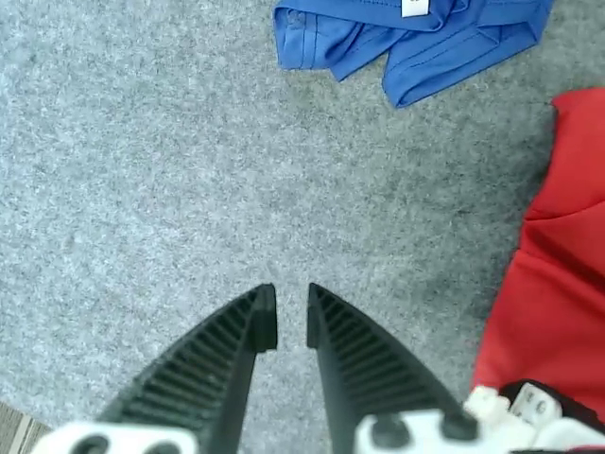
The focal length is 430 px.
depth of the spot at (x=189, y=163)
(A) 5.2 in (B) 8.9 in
(B) 8.9 in
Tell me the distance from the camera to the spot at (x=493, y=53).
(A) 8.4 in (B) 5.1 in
(A) 8.4 in
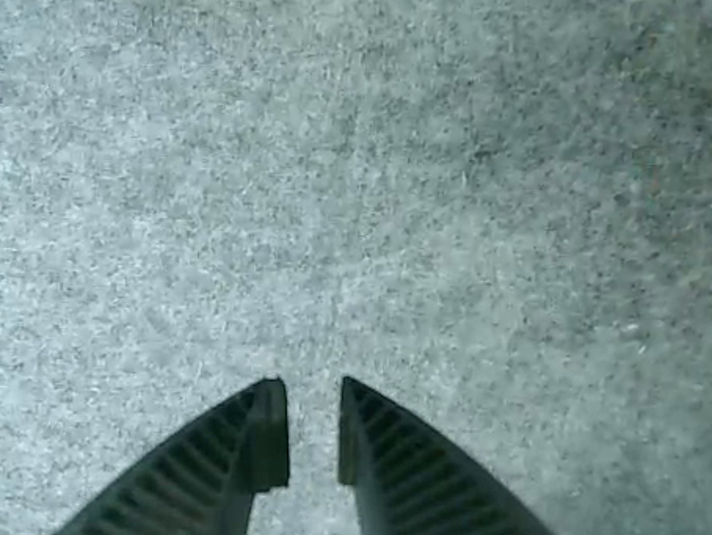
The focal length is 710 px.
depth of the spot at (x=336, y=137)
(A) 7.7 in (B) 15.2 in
(A) 7.7 in
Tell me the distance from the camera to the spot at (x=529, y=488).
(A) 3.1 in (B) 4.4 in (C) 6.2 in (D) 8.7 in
(D) 8.7 in
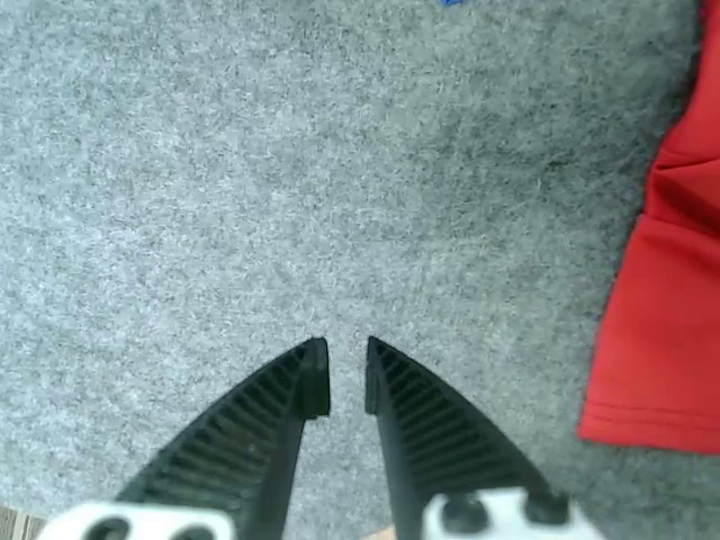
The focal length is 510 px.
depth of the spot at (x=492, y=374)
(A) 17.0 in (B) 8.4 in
(B) 8.4 in
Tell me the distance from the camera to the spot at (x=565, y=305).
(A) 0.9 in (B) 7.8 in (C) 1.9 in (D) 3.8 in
(B) 7.8 in
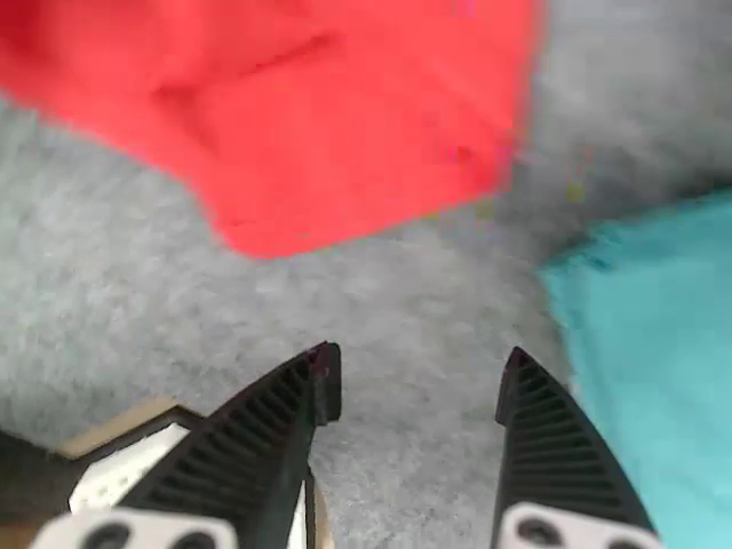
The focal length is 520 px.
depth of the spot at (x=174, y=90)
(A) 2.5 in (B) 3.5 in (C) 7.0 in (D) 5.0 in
(C) 7.0 in
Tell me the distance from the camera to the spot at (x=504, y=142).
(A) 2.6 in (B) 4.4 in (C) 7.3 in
(C) 7.3 in
